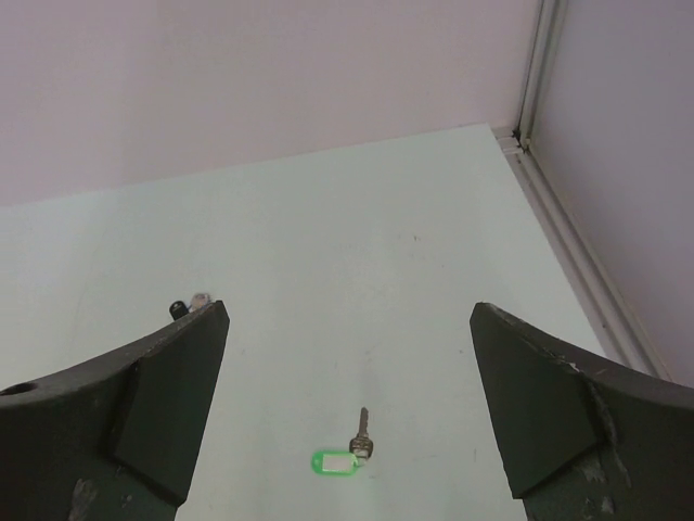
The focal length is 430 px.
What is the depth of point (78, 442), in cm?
6.9
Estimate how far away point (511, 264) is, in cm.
54.4
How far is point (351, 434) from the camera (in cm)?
44.4
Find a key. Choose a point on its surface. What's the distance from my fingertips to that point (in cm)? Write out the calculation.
Where the fingertips would meet: pixel (348, 311), depth ≈ 14.9 cm
Key: pixel (360, 445), depth ≈ 43.4 cm
Ahead = object depth - fingertip depth = 43.4 - 14.9 = 28.5 cm
Right of the fingertips ≈ 1.0 cm
Down from the fingertips ≈ 17.0 cm
Distance = √(ahead² + right² + down²) = √(28.5² + 1.0² + 17.0²) = 33.2 cm
